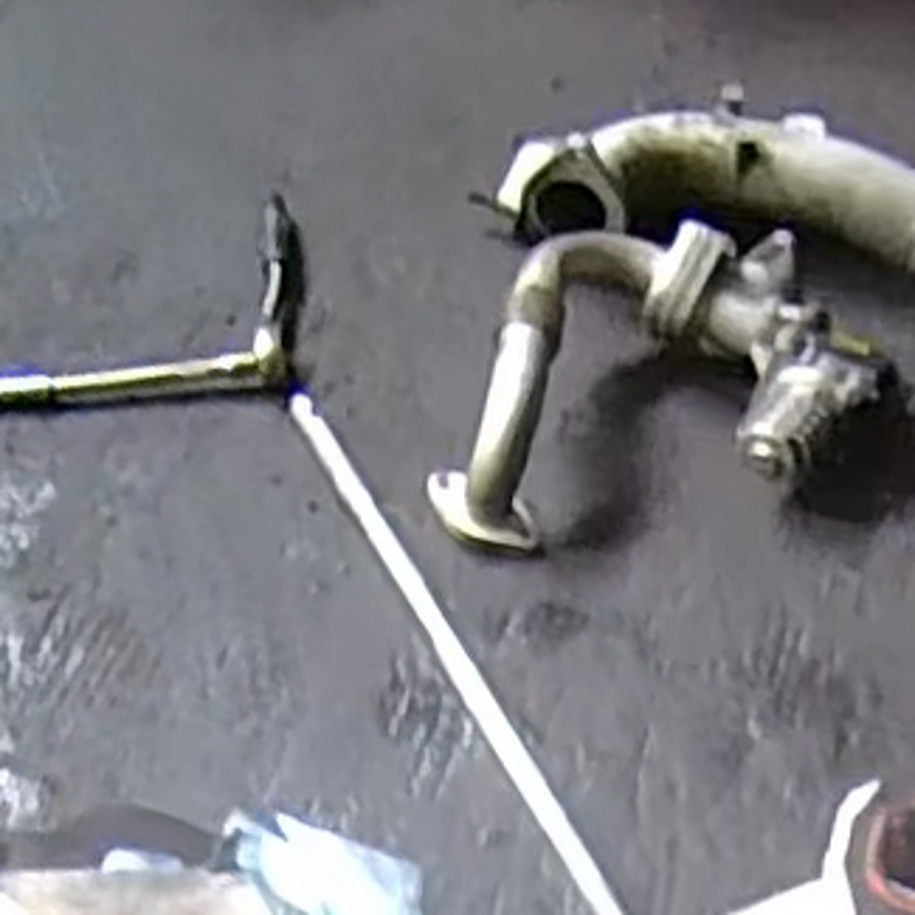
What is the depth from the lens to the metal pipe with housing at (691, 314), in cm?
107.1
